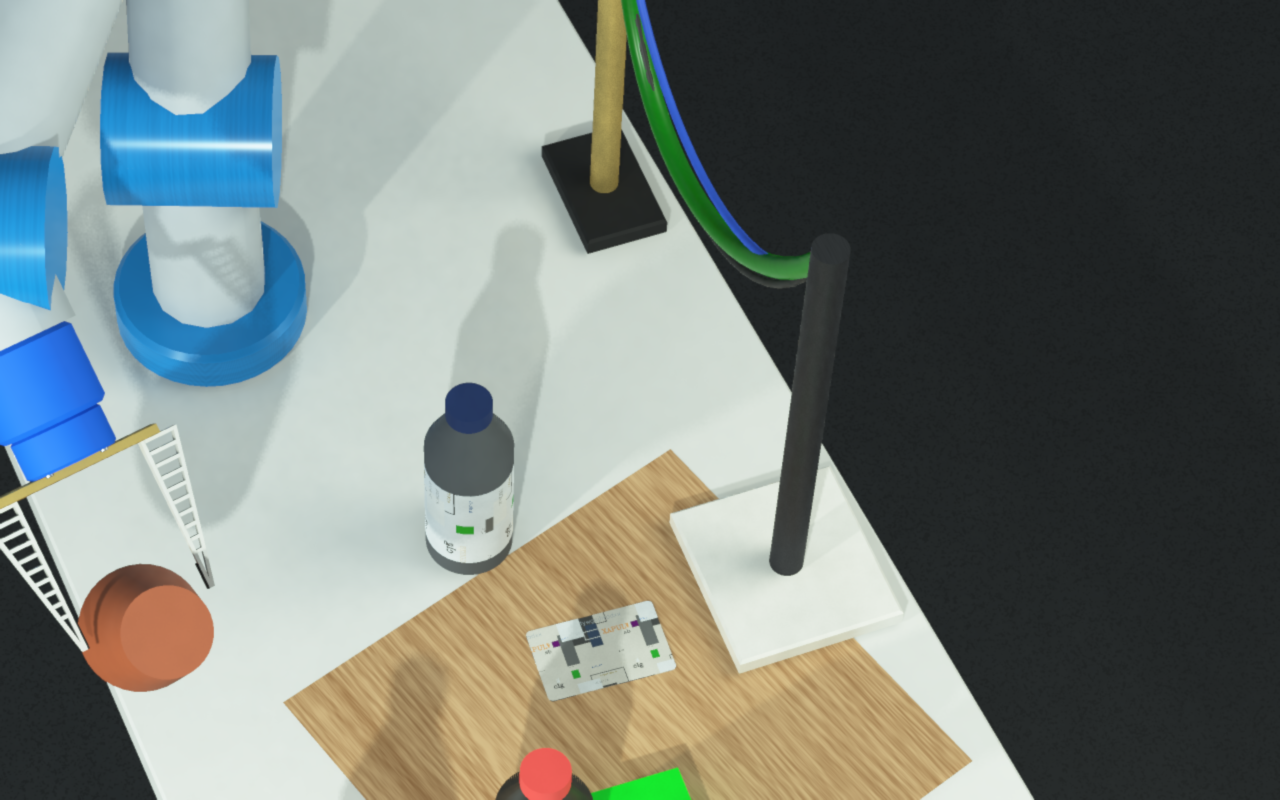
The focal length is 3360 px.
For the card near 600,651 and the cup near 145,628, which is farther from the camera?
card
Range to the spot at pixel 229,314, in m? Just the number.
2.26
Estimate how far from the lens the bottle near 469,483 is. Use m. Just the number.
2.11
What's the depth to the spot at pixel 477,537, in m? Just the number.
2.16
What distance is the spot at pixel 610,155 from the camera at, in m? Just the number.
2.34
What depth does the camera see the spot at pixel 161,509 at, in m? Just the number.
2.22
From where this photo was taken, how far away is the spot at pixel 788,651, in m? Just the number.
2.16
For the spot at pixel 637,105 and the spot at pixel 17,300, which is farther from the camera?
spot at pixel 637,105
